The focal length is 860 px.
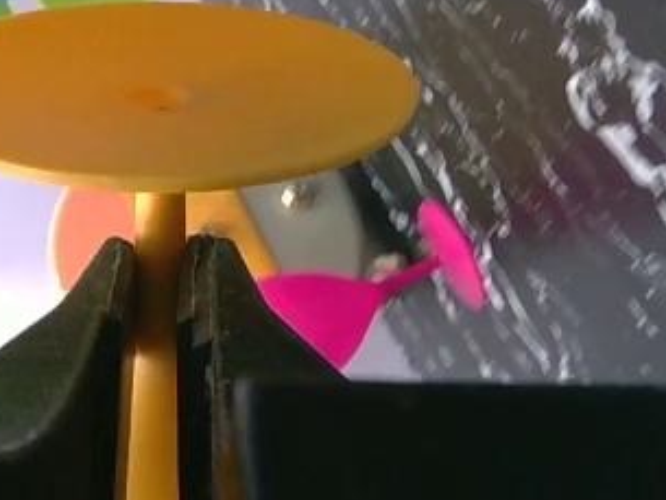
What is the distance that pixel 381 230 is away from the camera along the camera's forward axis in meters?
0.678

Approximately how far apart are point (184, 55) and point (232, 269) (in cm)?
3.8

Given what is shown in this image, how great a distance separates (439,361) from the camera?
0.744 m

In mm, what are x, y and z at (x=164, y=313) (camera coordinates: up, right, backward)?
(-9, -25, -128)

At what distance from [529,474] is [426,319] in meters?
0.683

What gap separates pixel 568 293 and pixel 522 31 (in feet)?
0.459

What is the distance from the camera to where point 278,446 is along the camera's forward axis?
39mm

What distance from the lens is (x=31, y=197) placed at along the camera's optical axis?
3.083 feet

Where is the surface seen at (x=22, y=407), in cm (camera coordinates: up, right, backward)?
(-1.4, -2.7, -7.4)

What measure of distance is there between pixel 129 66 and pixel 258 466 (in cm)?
10.5

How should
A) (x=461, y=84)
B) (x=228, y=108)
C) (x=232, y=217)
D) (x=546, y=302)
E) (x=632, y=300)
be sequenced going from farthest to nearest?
1. (x=232, y=217)
2. (x=546, y=302)
3. (x=461, y=84)
4. (x=632, y=300)
5. (x=228, y=108)

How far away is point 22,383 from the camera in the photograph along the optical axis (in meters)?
0.081

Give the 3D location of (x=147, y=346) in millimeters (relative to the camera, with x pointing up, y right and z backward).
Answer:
(-14, -28, -127)

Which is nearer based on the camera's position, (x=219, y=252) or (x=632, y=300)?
(x=219, y=252)

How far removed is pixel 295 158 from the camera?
0.107m

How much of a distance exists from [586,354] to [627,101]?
175mm

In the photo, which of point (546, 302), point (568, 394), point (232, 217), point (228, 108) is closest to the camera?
point (568, 394)

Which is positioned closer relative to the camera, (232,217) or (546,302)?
(546,302)

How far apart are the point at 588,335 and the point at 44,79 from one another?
35.3 centimetres

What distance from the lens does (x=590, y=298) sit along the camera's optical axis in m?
0.407

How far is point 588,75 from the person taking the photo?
314 mm

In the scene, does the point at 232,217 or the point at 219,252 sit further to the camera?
the point at 232,217

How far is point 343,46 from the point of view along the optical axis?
145 mm
